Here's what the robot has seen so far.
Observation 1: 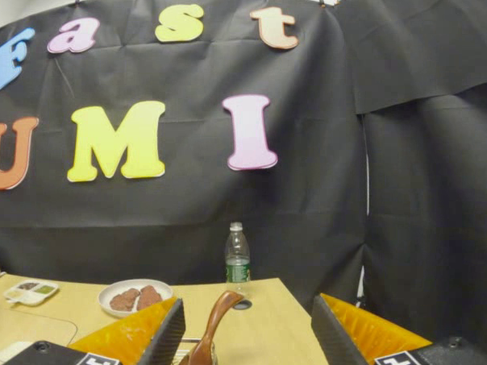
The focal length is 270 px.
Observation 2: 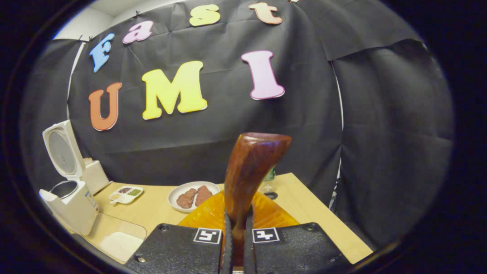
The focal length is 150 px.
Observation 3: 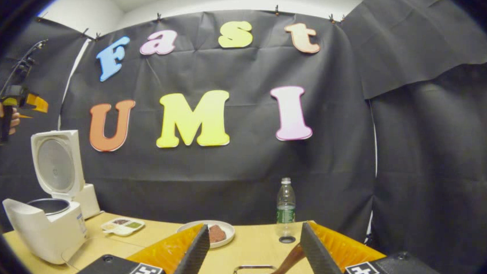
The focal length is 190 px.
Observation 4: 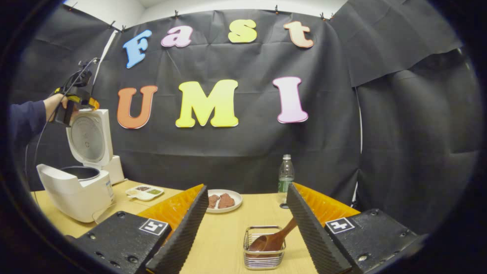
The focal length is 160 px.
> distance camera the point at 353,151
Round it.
roughly 79 cm
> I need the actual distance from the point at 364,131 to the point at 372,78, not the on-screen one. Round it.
roughly 36 cm
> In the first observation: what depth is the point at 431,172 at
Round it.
roughly 64 cm
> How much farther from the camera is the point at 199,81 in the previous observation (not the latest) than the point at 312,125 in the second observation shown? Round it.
16 cm
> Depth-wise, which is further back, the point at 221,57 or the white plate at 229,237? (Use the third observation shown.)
the point at 221,57
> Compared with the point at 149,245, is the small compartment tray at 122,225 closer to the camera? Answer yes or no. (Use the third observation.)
no
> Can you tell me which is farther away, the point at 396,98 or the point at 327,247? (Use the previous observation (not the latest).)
the point at 396,98
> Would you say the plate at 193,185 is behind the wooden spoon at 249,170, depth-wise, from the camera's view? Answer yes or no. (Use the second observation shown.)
yes
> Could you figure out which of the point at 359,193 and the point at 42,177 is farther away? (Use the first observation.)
the point at 359,193
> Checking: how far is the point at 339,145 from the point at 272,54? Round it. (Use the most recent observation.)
roughly 73 cm
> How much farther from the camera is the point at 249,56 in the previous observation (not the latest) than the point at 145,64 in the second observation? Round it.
33 cm
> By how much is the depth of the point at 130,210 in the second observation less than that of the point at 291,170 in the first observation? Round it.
55 cm
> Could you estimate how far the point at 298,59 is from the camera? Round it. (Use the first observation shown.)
roughly 90 cm
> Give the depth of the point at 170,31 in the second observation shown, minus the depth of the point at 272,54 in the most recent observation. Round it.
-28 cm
